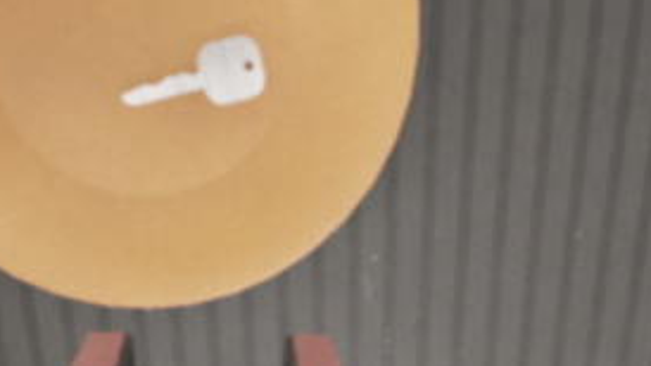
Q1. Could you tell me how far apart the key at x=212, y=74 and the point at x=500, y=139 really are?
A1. 11.3 cm

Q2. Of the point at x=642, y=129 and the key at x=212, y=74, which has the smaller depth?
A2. the key at x=212, y=74

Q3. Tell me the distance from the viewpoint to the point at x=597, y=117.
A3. 25.3 cm

